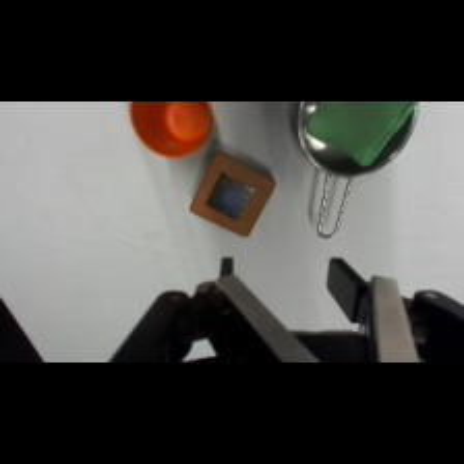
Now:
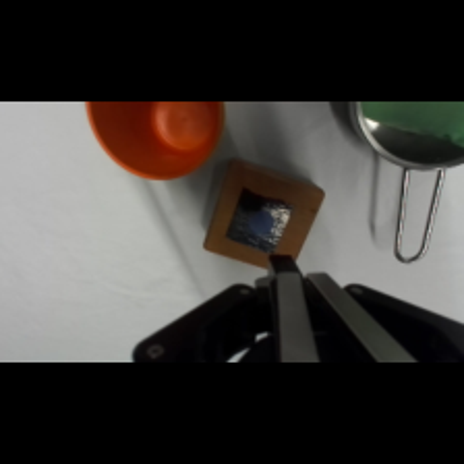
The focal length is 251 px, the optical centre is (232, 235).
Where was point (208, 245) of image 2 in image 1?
[193, 209]
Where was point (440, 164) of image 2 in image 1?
[348, 174]
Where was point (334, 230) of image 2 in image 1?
[283, 212]
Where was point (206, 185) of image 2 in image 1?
[196, 166]
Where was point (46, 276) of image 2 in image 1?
[67, 219]
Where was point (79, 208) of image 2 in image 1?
[101, 170]
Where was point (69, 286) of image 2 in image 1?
[83, 229]
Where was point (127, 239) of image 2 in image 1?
[133, 198]
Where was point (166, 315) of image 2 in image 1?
[155, 261]
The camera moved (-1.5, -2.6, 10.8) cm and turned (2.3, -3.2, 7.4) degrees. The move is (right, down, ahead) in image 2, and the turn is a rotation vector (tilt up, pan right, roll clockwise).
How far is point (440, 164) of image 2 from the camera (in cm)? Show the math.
Match in image 1: (348, 174)
Lens distortion: small
With the camera's turn undone = (348, 174) rotated by (-2.3, 3.2, -7.4) degrees = (356, 168)
Disparity in x = 356 − 440 = -84 px
Pixels from centre = 356 − 232 = 124 px
Depth = (focal length × move right − pixels from centre × move ahead) / disparity = (251 × (-1.5) − 124 × 10.8) / (-84) = (-376.5 − 1339.2) / (-84) = -1715.7 / (-84) = 20.4 cm
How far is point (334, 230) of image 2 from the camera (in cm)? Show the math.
Match in image 1: (283, 212)
Lens distortion: small
With the camera's turn undone = (283, 212) rotated by (-2.3, 3.2, -7.4) degrees = (295, 215)
Disparity in x = 295 − 334 = -39 px
Pixels from centre = 295 − 232 = 63 px
Depth = (focal length × move right − pixels from centre × move ahead) / disparity = (251 × (-1.5) − 63 × 10.8) / (-39) = (-376.5 − 680.4) / (-39) = -1056.9 / (-39) = 27.1 cm
